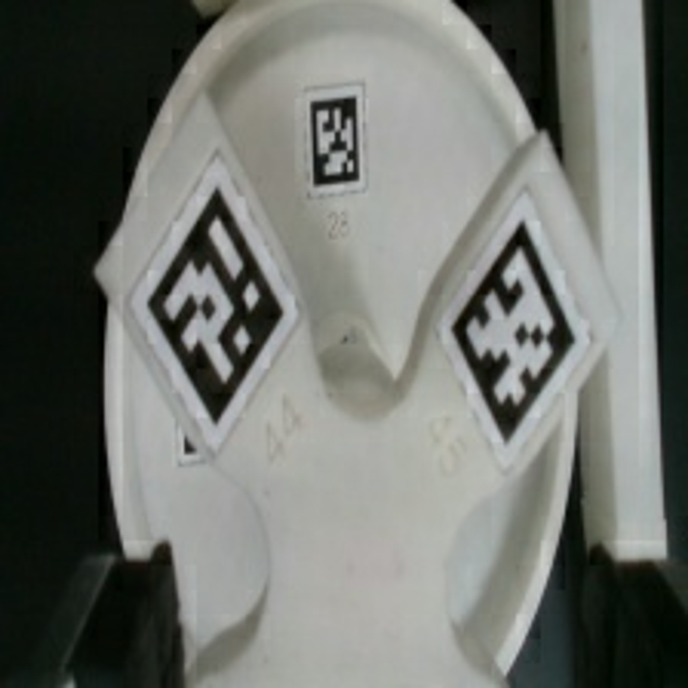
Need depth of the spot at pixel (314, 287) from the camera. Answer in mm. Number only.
213
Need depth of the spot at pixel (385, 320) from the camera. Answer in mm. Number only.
215
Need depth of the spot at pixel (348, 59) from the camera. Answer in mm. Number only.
206
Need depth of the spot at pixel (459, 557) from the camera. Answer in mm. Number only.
225
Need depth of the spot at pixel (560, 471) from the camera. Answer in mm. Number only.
208
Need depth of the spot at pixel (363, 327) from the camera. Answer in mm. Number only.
214
